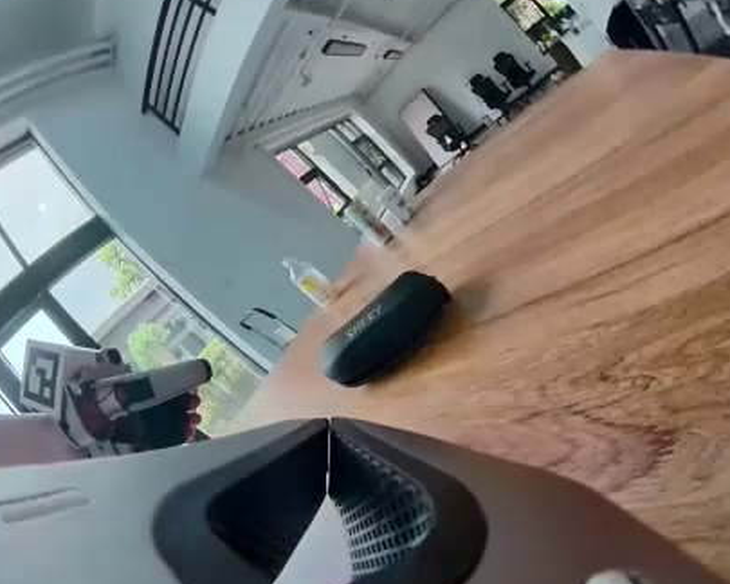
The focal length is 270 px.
1. Is the surface at (228, 118) out past 100 centimetres from the camera?
yes
2. Tell which is farther away: the surface at (262, 73) or the surface at (444, 312). Use a full sentence.
As for the surface at (262, 73) and the surface at (444, 312), the farther away is the surface at (262, 73).
3. Could you check which is nearer to the camera, the surface at (485, 100) or the surface at (105, 184)? Use a full sentence.
In the comparison between the surface at (485, 100) and the surface at (105, 184), the closer to the camera is the surface at (105, 184).
4. Quick one: depth of the surface at (150, 363), in cm? Use a full sentence.
In camera coordinates, the surface at (150, 363) has a depth of 224 centimetres.
5. At what distance from the camera does the surface at (136, 253) appear, in cm? Use a full sentence.
As far as I can tell, the surface at (136, 253) is 218 centimetres from the camera.
6. What is the distance between the surface at (228, 118) and the surface at (150, 363), measured point to point, in cm? Use a full sentence.
The vector from the surface at (228, 118) to the surface at (150, 363) has a length of 268 centimetres.
